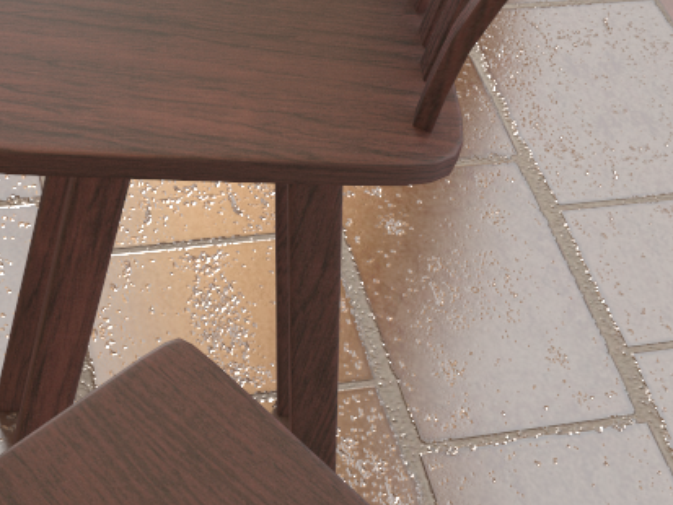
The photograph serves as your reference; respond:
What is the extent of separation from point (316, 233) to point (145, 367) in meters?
0.38

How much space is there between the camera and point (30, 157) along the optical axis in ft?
3.84

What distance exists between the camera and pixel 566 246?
239 centimetres

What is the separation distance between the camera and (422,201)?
7.89ft

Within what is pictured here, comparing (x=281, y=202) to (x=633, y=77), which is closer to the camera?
(x=281, y=202)

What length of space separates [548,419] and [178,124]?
1.09 meters

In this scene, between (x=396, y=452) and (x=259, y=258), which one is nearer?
(x=396, y=452)

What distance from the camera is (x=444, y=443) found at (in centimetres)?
209

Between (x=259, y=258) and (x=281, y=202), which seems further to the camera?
(x=259, y=258)

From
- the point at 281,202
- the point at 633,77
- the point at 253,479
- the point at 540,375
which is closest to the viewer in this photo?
the point at 253,479

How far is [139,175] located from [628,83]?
1.67 m

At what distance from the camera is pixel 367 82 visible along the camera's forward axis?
4.23 ft

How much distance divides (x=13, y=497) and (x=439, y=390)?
125 cm

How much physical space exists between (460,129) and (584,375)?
1.03m

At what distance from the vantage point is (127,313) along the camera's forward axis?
2156 millimetres

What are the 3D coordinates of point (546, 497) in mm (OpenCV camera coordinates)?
(295, 344, 2060)

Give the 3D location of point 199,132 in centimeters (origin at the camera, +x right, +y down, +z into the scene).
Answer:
(-12, -10, 121)

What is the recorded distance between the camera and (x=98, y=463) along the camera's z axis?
0.99m

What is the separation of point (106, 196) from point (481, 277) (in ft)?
3.55

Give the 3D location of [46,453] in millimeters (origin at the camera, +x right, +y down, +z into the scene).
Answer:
(-199, 138, 987)

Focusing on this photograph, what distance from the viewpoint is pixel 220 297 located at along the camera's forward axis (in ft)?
7.23

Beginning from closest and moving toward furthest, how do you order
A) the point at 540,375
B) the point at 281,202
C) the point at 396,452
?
the point at 281,202
the point at 396,452
the point at 540,375

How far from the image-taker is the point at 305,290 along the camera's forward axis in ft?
4.76
